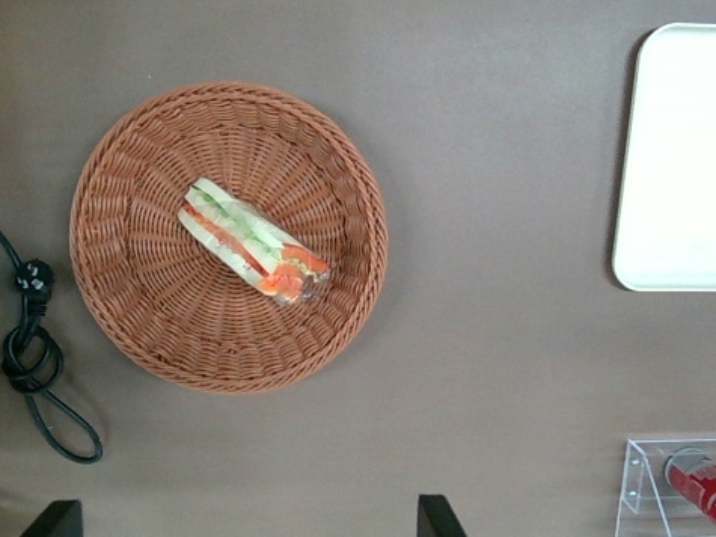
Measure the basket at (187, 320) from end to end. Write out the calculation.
Real size: about 29.3 cm
Opposite edges: (70, 238), (386, 238)
Size in the image = 386 - 70 = 316 px
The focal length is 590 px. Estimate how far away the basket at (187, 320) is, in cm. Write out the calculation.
Depth = focal length * real size / size in the image = 590 * 29.3 / 316 = 54.7 cm
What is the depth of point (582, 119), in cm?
58.5
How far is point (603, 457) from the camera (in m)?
0.660
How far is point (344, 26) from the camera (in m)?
0.558
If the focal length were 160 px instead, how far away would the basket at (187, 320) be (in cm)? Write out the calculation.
Depth = focal length * real size / size in the image = 160 * 29.3 / 316 = 14.8 cm
